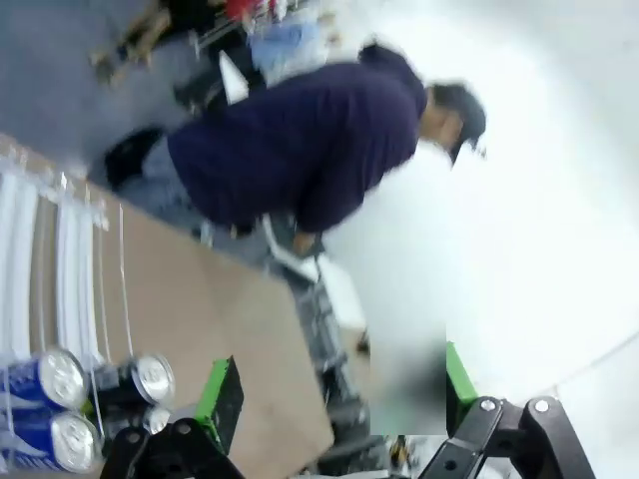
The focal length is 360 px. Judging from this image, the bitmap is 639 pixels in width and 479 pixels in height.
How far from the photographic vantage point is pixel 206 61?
4.219 m

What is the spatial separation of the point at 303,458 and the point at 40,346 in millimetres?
762

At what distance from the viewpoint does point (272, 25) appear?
3.509 m

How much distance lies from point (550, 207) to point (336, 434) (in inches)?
140.00

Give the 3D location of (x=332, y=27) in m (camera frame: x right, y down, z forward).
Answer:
(0.088, -3.181, 4.281)

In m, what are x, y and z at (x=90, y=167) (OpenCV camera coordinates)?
(-1.384, -0.534, 1.758)

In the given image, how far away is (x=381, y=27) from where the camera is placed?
3994 millimetres

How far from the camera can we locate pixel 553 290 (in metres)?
3.759

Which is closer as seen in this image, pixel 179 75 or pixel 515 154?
pixel 179 75

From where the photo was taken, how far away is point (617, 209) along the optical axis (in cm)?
331.0

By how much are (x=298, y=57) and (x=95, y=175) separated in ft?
9.550

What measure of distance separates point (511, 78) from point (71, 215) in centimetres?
447.5

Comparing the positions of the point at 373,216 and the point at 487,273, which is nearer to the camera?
the point at 487,273

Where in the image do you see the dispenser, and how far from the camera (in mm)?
(70, 270), 423 mm

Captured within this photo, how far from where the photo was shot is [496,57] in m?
3.557

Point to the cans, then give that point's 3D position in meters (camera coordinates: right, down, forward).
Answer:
[60, 404], at (-0.214, 0.118, 0.217)

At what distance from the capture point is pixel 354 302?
10.856 ft

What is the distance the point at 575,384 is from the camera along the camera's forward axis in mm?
3347

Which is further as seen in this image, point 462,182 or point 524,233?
point 462,182
